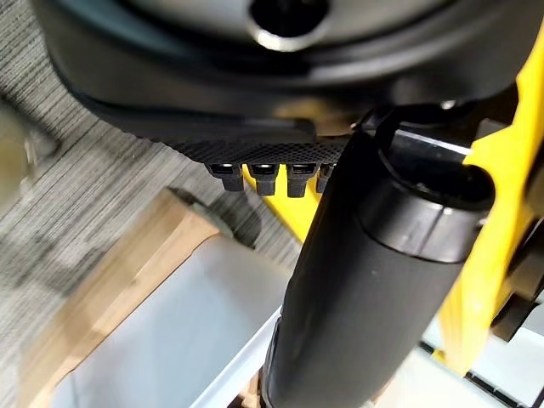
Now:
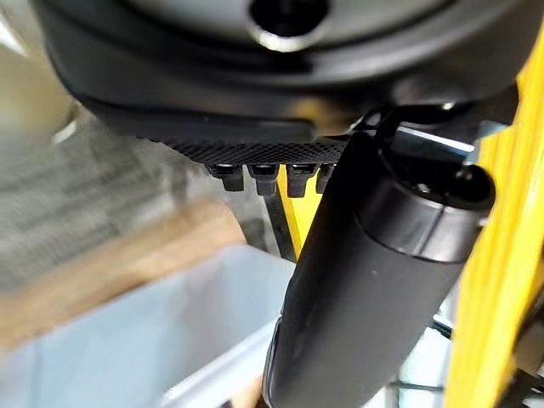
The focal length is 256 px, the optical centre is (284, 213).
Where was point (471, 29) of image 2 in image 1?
on the gripper
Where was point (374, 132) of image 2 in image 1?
on the gripper
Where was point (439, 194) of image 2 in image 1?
on the gripper
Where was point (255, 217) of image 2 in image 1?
hidden
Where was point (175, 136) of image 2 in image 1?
on the gripper
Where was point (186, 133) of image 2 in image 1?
on the gripper
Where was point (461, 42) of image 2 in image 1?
on the gripper
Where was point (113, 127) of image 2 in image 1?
on the gripper
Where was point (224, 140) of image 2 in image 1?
on the gripper
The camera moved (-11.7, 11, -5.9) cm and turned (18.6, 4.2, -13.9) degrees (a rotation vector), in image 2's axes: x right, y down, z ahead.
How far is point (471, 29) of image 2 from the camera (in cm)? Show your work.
Match in image 1: it moves with the camera, so can't triangulate
Depth by eye: about 4.1 cm
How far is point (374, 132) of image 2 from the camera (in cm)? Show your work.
Match in image 1: it moves with the camera, so can't triangulate
Depth by eye: about 6.4 cm
